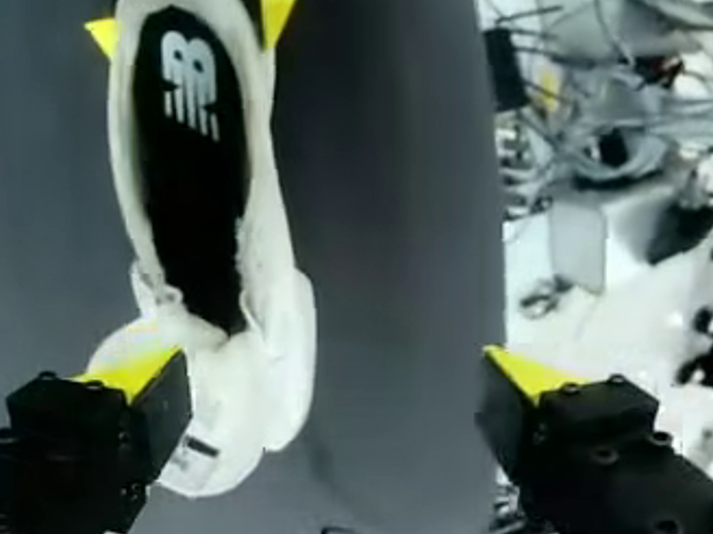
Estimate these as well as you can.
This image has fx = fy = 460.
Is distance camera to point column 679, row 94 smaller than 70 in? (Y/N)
Y

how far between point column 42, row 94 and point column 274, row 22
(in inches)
roughly 6.4 in

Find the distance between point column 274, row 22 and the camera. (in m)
The depth is 0.222 m.

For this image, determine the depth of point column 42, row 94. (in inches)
Around 9.1 in.

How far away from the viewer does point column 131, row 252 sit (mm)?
It's about 279 mm away.

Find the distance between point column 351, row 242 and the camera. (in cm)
The depth is 31.2 cm.

